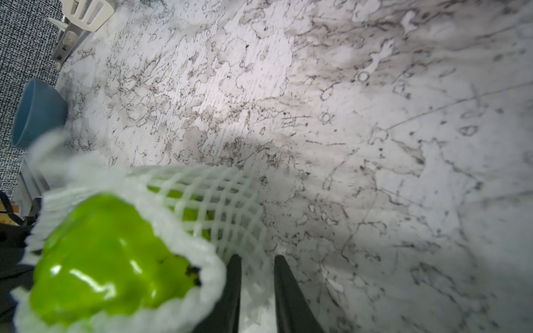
Do you know how far the fingertips are from the bumpy green custard apple seen at (108, 267) (metres)?
Answer:
Roughly 0.064 m
Where's the small blue bowl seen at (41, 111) relative to you, gripper frame, all three ways (metres)?
Answer:
0.361 m left, 0.020 m up, 0.241 m forward
